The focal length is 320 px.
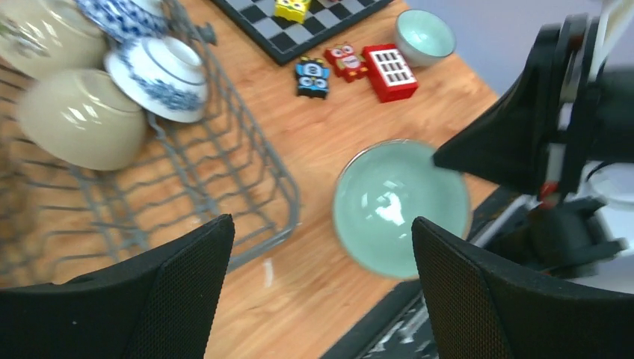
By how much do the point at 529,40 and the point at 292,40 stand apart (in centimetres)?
43.2

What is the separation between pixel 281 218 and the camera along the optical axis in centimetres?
41.4

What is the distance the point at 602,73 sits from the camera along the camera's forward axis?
0.167 meters

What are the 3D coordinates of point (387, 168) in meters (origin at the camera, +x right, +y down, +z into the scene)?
(0.058, -0.013, 0.288)

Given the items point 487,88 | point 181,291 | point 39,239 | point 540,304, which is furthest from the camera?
point 487,88

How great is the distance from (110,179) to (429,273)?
0.393 meters

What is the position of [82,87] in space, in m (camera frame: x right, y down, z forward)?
(-0.232, -0.092, 0.309)

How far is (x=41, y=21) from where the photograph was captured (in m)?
0.328

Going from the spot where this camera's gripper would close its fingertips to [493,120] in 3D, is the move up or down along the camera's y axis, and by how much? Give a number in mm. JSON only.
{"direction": "up", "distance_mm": 61}

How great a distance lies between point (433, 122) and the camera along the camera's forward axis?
21.74 inches

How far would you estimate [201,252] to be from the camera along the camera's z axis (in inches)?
4.15

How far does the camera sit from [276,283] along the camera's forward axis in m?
0.380

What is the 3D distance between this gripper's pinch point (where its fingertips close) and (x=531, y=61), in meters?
0.147

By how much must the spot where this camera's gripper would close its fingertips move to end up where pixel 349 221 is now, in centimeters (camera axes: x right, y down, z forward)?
(2.4, 1.5, 12.7)

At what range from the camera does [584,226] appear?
34.8 centimetres

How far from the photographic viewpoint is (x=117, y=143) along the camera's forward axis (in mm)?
332

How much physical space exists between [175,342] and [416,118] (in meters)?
0.522

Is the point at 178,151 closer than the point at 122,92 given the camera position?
No

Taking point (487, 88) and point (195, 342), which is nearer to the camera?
point (195, 342)

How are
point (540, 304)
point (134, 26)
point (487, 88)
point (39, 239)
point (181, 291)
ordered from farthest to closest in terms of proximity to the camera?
1. point (487, 88)
2. point (134, 26)
3. point (39, 239)
4. point (181, 291)
5. point (540, 304)

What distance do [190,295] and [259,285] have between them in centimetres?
29.2

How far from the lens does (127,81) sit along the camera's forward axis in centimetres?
34.2

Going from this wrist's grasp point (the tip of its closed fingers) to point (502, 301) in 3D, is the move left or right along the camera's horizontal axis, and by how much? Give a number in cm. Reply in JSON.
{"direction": "right", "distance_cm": 4.0}

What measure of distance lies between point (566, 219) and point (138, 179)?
0.498 metres

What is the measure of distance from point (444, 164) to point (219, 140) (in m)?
0.297

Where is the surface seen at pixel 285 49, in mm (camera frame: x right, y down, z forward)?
(-59, -210, 508)

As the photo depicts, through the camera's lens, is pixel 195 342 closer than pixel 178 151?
Yes
